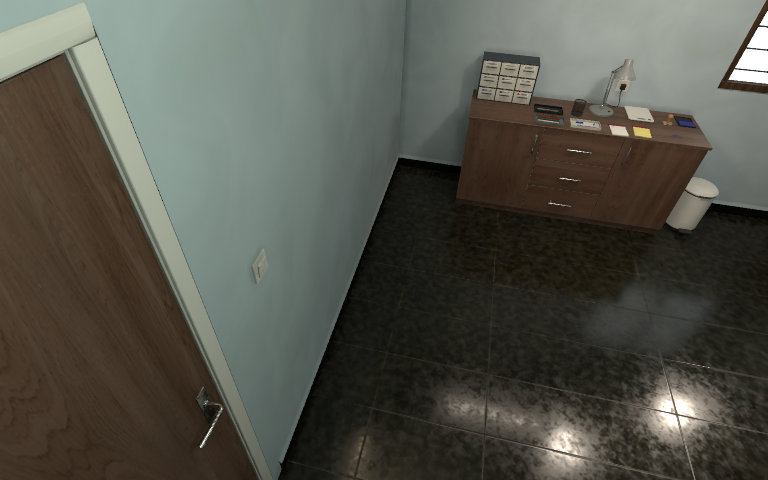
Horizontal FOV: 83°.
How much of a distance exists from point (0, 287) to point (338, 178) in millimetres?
1656

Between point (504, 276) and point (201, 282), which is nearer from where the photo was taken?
point (201, 282)

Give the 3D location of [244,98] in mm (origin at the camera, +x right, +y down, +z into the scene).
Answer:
(-373, -378, 1171)

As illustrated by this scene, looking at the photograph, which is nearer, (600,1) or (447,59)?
(600,1)

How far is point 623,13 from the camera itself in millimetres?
2911

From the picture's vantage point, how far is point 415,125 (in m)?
3.79

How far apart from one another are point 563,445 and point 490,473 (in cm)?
41.9

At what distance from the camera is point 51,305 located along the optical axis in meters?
0.71

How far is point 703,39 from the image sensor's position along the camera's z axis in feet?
9.54

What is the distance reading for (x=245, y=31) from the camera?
3.670 ft

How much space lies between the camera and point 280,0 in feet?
4.18

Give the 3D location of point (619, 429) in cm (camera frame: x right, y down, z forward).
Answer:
(123.1, 99.0, 228.8)

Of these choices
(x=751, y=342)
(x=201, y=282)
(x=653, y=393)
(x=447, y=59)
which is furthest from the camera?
(x=447, y=59)

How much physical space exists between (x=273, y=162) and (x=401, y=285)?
68.03 inches

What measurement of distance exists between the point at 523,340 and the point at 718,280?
5.256 ft

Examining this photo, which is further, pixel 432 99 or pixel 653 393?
pixel 432 99

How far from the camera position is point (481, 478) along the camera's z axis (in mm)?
2094

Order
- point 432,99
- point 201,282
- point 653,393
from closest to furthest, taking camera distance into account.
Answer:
point 201,282
point 653,393
point 432,99

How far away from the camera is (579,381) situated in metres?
2.49

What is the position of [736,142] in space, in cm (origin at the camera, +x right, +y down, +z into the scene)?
(264.8, -73.3, 328.9)

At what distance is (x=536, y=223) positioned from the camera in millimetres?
3504

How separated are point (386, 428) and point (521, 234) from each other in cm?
185.8

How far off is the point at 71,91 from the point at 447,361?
2267mm
